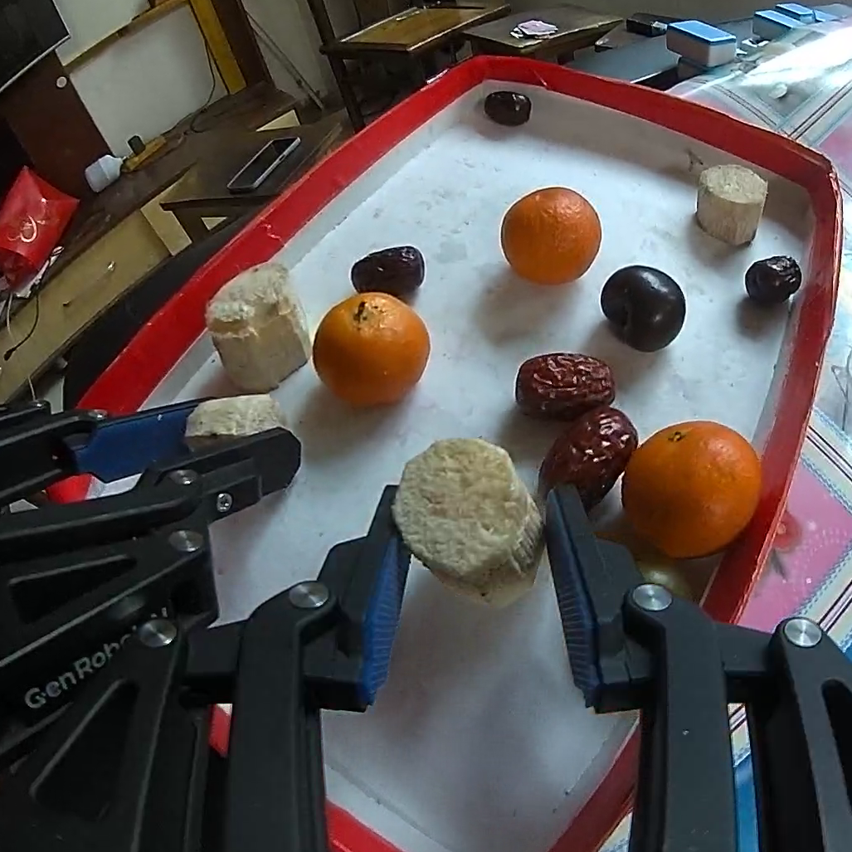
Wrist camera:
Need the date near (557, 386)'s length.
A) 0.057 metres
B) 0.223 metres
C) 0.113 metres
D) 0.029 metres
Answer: D
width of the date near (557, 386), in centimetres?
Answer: 2.0 centimetres
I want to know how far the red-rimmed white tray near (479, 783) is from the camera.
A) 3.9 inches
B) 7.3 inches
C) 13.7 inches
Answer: A
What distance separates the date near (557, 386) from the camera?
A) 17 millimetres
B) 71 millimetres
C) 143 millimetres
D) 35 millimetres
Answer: C
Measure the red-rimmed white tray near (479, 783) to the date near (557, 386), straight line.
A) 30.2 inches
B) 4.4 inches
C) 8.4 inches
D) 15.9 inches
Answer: B
